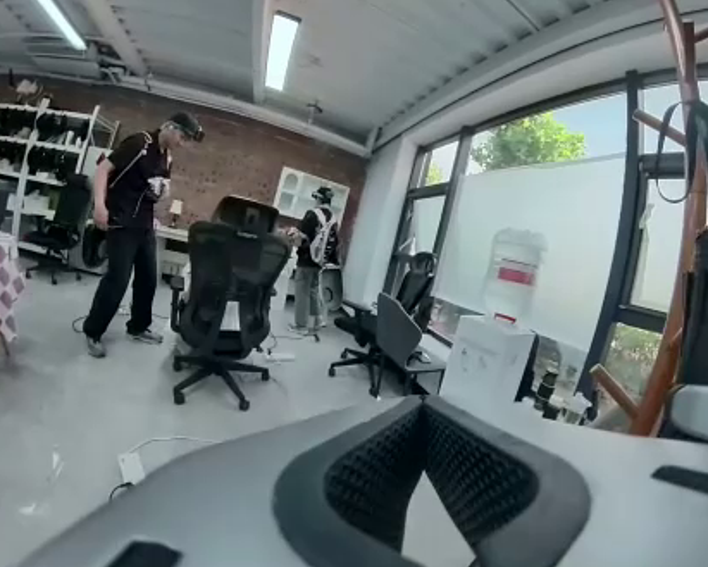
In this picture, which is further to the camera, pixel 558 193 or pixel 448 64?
pixel 448 64

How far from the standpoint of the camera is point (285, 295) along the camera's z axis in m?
3.413

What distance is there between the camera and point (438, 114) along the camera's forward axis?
2.324 metres

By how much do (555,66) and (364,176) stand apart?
10.374 feet

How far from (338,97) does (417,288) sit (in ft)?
8.828

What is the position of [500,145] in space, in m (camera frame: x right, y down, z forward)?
(1.248, -1.245, 1.885)

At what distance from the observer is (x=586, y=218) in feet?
3.742

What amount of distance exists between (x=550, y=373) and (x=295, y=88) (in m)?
3.967

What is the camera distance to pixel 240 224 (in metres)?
1.246

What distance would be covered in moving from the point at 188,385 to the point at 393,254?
2.598m

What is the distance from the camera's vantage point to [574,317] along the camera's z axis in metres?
1.174

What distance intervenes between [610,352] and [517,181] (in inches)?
55.51

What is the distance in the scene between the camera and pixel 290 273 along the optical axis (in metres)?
3.395

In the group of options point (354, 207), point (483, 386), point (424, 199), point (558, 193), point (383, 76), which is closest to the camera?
point (483, 386)

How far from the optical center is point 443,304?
2.366m

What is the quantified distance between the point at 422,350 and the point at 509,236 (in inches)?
43.18

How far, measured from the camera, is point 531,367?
4.134 feet

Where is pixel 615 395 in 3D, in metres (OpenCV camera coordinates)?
(0.321, 0.153, 0.212)

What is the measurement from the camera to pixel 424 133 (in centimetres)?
273.1

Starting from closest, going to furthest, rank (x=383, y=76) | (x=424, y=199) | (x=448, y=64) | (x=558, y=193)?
(x=558, y=193) < (x=448, y=64) < (x=383, y=76) < (x=424, y=199)

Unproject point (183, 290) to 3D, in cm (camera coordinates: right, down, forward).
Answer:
(-98.0, 4.4, 144.0)

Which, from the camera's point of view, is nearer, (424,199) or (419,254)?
(419,254)

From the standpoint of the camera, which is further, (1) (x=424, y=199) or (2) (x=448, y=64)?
(1) (x=424, y=199)
